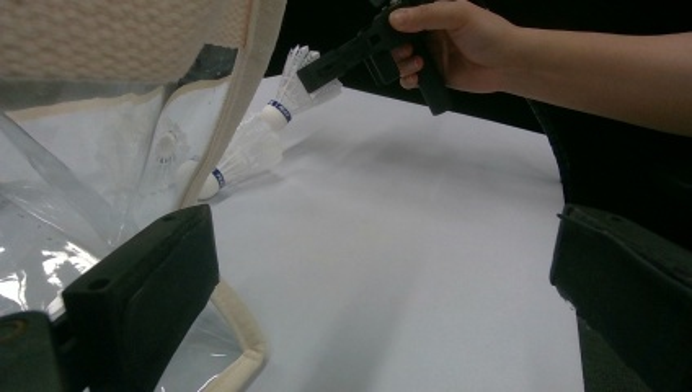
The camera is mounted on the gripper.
- depth to the surface at (2, 177): 26 cm.
- camera range to the surface at (451, 23): 31 cm.
- straight-line distance the surface at (477, 157) to the surface at (2, 177): 45 cm.
- sensor-to-surface at (175, 257) distance: 7 cm.
- point-to-point distance the surface at (645, 69)–the surface at (451, 23): 16 cm.
- d(the surface at (456, 311), the surface at (175, 257)): 17 cm.
- camera-to-surface at (565, 338) distance: 20 cm.
- the surface at (645, 69) depth: 29 cm.
